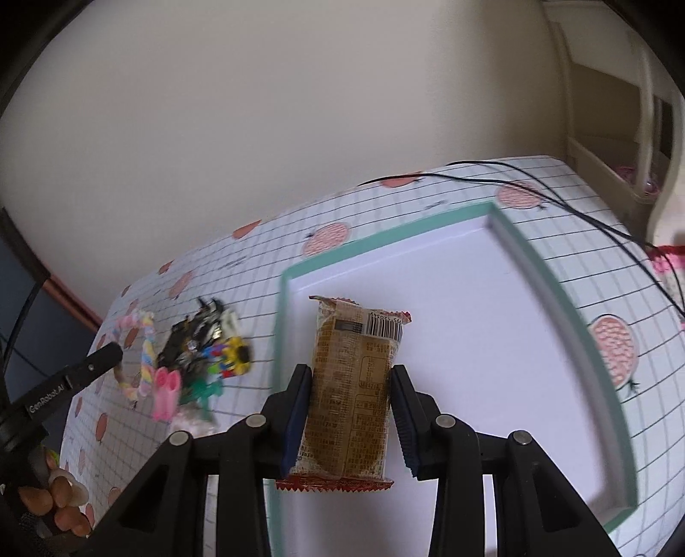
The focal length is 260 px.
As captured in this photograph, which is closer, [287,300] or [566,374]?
[566,374]

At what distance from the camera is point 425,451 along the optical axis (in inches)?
2.64

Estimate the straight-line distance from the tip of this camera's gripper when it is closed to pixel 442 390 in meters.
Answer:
0.079

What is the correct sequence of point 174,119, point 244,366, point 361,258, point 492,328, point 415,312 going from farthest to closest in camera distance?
1. point 174,119
2. point 361,258
3. point 244,366
4. point 415,312
5. point 492,328

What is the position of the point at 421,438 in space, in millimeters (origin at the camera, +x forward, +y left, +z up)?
(70, -22, -41)

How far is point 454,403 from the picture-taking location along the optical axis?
0.519 feet

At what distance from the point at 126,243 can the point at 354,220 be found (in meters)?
0.776

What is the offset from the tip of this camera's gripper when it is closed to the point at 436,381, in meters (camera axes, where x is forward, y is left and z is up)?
(0.043, -0.062, -0.020)

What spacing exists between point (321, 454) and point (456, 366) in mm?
117

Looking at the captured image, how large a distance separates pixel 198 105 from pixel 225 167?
150 mm

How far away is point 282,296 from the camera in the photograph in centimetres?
26.8

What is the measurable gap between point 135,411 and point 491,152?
0.733 meters

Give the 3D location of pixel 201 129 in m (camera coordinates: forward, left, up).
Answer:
(0.367, 0.280, 0.330)

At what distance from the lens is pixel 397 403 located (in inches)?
3.75

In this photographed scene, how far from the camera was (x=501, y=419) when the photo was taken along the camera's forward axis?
0.138 metres

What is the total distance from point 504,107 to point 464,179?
7.60 inches

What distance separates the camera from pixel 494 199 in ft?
0.863

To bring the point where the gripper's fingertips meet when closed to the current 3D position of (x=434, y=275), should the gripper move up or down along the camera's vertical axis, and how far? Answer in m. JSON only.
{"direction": "up", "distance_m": 0.060}

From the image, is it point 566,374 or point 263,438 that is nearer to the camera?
point 263,438

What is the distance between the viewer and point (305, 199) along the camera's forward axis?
1.623 ft

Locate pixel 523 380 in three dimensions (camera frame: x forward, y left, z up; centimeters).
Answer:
(14.6, -12.1, -5.4)

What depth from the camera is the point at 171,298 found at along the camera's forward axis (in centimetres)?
42.8

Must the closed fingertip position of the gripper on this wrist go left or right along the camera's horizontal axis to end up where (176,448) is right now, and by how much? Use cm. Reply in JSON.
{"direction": "left", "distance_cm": 5.2}

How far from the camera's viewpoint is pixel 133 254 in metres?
0.652

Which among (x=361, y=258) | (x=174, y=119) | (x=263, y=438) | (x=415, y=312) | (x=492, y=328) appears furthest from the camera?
(x=174, y=119)

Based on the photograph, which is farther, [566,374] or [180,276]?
[180,276]

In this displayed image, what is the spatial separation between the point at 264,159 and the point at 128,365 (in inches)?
18.67
